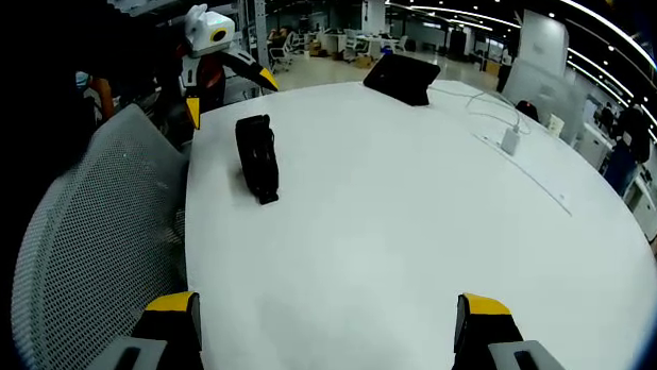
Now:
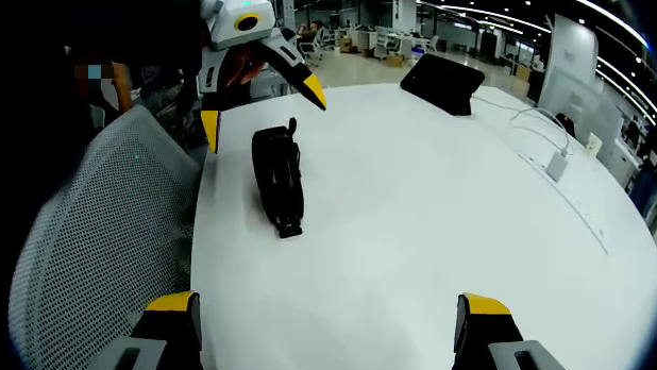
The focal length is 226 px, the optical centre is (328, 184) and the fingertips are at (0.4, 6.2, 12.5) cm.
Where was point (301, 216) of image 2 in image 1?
[277, 187]
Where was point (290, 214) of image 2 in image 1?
[268, 184]
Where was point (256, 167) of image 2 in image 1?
[239, 145]
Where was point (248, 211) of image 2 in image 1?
[232, 185]
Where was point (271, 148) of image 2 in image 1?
[253, 131]
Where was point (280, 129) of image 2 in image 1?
[258, 116]
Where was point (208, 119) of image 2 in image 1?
[193, 105]
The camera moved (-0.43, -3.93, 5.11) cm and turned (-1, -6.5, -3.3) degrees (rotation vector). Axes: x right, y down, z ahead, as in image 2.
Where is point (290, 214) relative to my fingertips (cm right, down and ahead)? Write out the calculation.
Match in image 1: (268, 184)
Lens distortion: small
Corrected for the turn = (268, 184) rotated by (1, 6.5, 3.3) degrees = (295, 177)
Disparity in y = 177 - 214 = -37 px
Pixels from centre = 177 - 184 = -7 px
Depth = (focal length · move down - pixels from centre · move ahead) / disparity = (226 · (-3.93) - (-7) · 5.11) / (-37) = (-888.18 - (-35.77)) / (-37) = -852.41 / (-37) = 23.0 cm
Right of the camera = (x - centre x) · depth / focal length = (290 - 328) · 23.0 / 226 = -3.9 cm
Down from the camera = (y - centre y) · depth / focal length = (214 - 184) · 23.0 / 226 = 3.1 cm
From the fingertips = (right, down, depth) - fingertips = (-3.9, 3.1, 23.0) - (0.4, 6.2, 12.5) = (-4.3, -3.1, 10.5) cm
Between the fingers? no
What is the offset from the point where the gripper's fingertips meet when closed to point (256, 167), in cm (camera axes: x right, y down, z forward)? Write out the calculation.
Match in image 1: (239, 145)
Lens distortion: too large to triangulate
Depth by eye ≈ 24.2 cm
Right of the camera ≈ -8.0 cm
Down from the camera ≈ -1.9 cm
From the fingertips = (right, down, depth) - fingertips = (-8.0, -1.9, 24.2) - (0.4, 6.2, 12.5) = (-8.4, -8.1, 11.7) cm
Between the fingers? no
